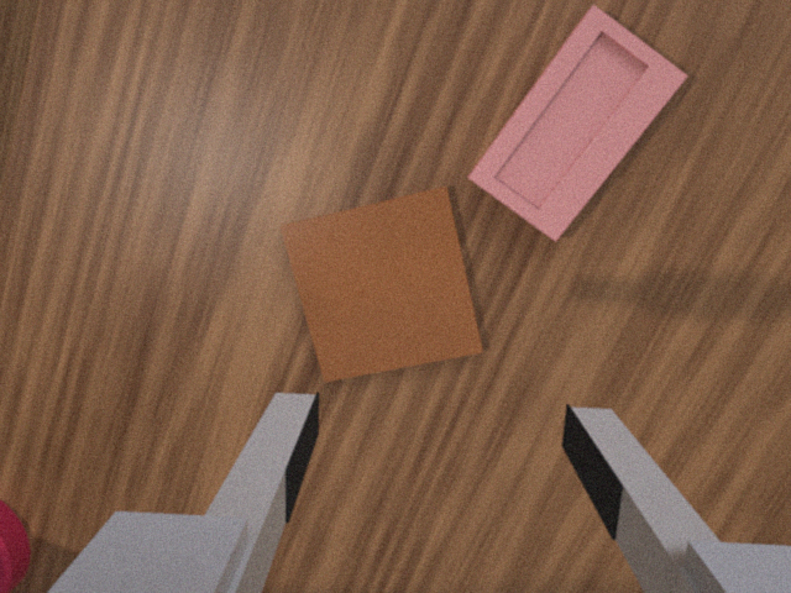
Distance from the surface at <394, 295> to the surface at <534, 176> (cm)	9.5
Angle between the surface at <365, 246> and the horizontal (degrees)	0
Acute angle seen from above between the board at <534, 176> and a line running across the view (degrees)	55
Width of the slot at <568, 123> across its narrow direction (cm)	2.7
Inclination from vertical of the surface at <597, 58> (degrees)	90
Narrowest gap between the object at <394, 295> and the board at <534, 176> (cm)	1.2
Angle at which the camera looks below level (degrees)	74
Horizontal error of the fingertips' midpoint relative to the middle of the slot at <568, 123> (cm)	9.4
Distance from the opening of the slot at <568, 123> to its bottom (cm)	0.3
